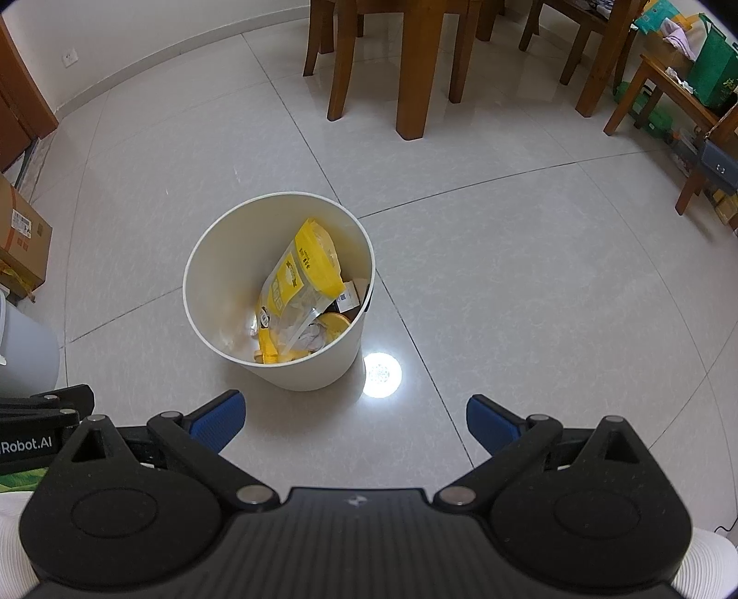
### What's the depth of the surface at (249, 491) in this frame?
Approximately 2.2 in.

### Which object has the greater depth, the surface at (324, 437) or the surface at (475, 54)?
The surface at (475, 54).

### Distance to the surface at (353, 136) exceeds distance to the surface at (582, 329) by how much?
Just about 10.1 in.

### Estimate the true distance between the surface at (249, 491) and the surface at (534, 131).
~50.0 in

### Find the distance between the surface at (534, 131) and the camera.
Looks like 37.9 in.

